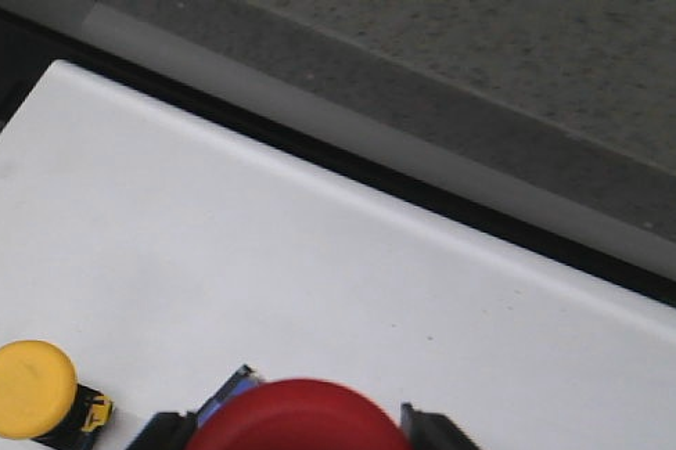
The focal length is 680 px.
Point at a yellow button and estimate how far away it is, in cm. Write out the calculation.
Position in the image: (25, 381)
Endpoints: (24, 341), (24, 438)
Apparent size = 438 - 341 = 97 px
Real size ~ 3.6 cm
Depth = focal length * real size / apparent size = 680 * 3.6 / 97 = 25.2 cm
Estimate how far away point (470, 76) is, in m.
0.283
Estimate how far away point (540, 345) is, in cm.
34.6
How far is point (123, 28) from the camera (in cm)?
35.5
